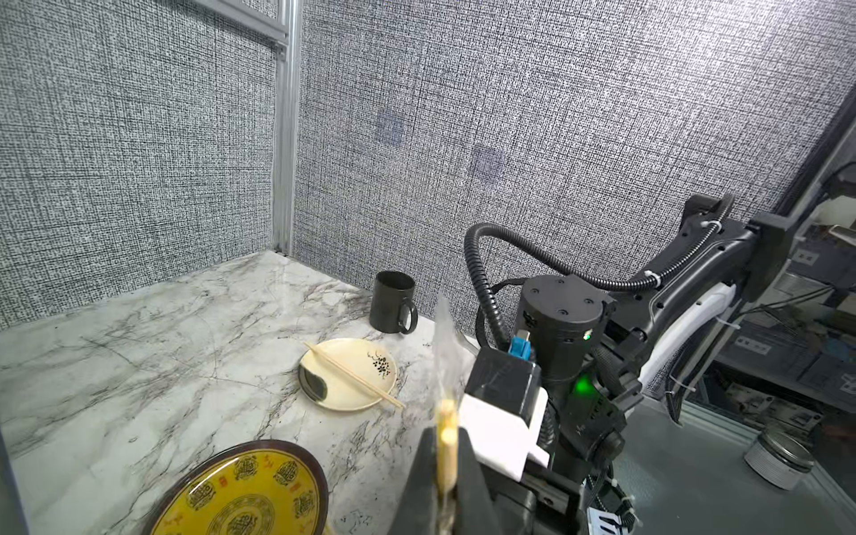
Prompt: As seen in the frame, should the cream plate @ (331, 388) be carried up or down to reach the black mug?
Response: up

Prompt: Tell me whether the black mug has to head closer to the camera or farther from the camera to reach the yellow plate @ (257, 491).
Response: closer

Prompt: Moving the black mug horizontally to reach the yellow plate @ (257, 491): right or left?
Response: left

Prompt: Toward the yellow plate @ (257, 491), how far does the cream plate @ (331, 388) need to go in each camera direction: left/right, up/down, forward/back? [cm]
Response: left by 2.9, then down by 5.0, then back by 13.4

Prompt: Is the 14 cm finger gap wide enough to fit the black mug?
Response: yes

